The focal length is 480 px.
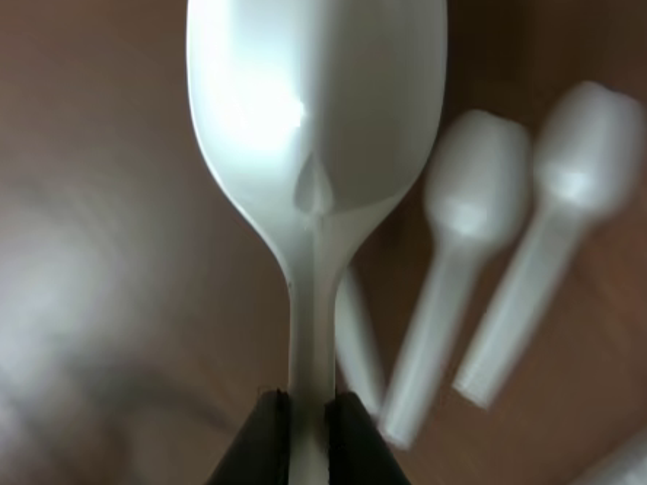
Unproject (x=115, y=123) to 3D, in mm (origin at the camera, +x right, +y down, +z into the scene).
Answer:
(-88, -50, 196)

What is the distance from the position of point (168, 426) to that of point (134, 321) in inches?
2.18

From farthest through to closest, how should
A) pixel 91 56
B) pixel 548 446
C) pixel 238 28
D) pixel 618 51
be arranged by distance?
pixel 548 446 > pixel 618 51 > pixel 91 56 > pixel 238 28

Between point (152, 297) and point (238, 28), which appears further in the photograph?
point (152, 297)

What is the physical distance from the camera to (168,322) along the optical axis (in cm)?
21.5

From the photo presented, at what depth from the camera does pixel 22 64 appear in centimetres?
18.5

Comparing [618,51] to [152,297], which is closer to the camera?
[152,297]

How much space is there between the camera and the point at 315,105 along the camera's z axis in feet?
0.42

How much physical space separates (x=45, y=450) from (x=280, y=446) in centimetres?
19.6

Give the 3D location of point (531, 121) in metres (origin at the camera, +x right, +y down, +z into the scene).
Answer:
(0.101, -0.059, 0.235)

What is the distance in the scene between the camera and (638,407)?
0.28m

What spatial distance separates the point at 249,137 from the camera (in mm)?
127

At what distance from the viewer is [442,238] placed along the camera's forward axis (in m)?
0.24

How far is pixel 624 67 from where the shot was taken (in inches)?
9.49

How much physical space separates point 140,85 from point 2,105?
55 millimetres

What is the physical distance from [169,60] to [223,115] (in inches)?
3.41

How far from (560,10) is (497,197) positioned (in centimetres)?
9.2

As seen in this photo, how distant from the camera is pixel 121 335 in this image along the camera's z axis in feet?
0.69

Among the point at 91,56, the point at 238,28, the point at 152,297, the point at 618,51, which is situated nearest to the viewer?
the point at 238,28

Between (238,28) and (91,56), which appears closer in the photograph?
(238,28)

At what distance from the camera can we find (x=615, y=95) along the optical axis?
0.795 ft

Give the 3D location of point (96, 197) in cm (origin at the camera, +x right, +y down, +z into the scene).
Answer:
(-9.7, -1.9, 19.9)

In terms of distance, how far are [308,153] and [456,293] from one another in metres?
0.15
